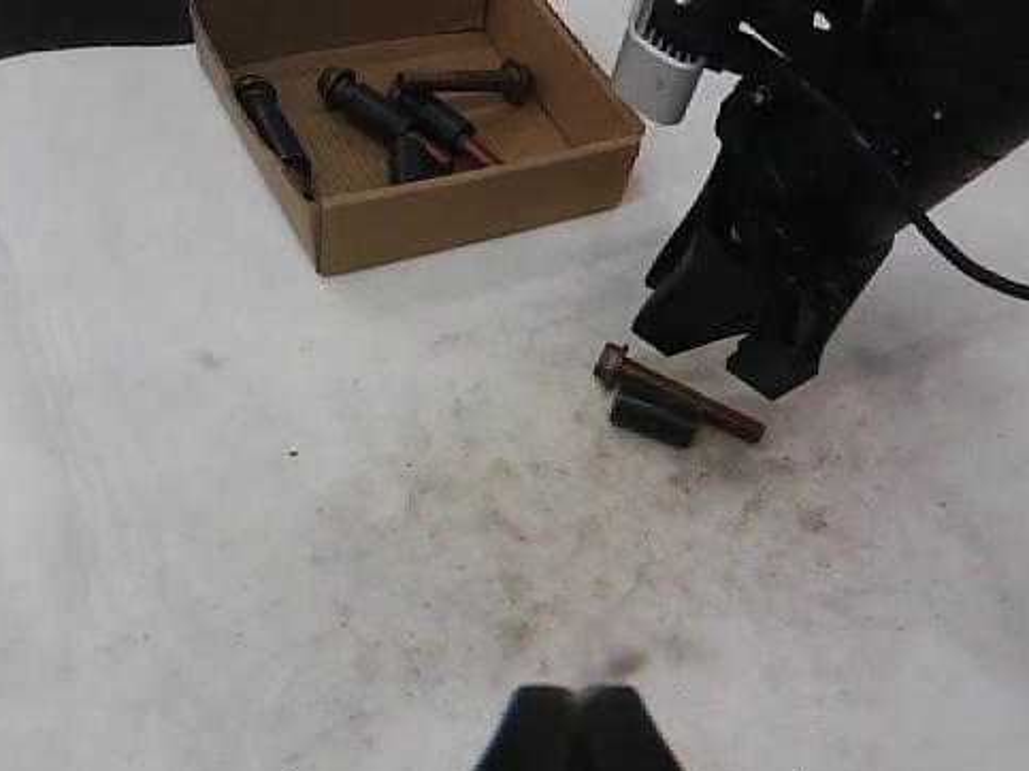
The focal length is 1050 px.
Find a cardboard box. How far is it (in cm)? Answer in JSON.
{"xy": [480, 190], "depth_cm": 44.3}
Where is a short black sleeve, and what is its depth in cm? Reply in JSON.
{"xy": [655, 418], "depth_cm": 41.1}
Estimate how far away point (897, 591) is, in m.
0.40
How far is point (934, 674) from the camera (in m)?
0.38
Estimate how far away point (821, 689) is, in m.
0.37
